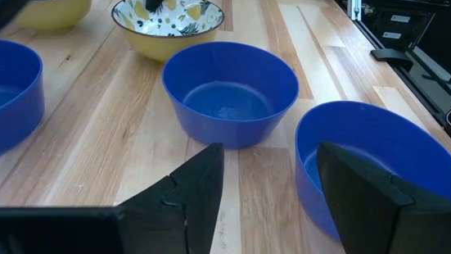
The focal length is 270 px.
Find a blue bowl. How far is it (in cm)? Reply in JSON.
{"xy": [232, 84], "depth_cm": 29.7}
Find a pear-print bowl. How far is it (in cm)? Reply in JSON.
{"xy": [59, 6], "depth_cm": 29.9}
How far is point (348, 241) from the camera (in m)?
0.082
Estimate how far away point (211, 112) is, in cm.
26.7
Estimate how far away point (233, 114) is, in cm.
27.0
